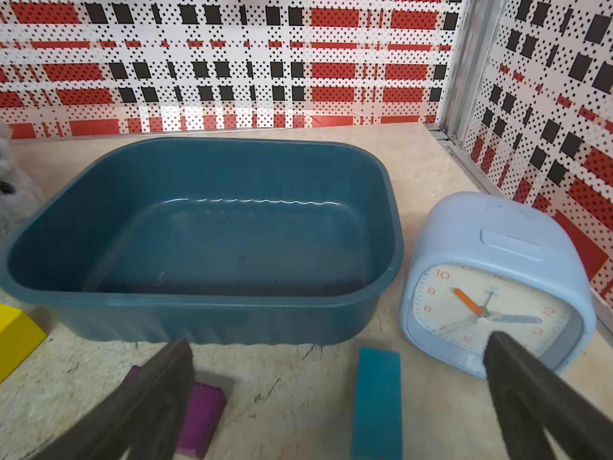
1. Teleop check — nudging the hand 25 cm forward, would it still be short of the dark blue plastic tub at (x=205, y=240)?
nope
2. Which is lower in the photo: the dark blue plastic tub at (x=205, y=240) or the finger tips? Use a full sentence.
The finger tips are lower in the photo.
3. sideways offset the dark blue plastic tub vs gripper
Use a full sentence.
The lateral move that lines the hand up with the dark blue plastic tub is 11.9 cm left.
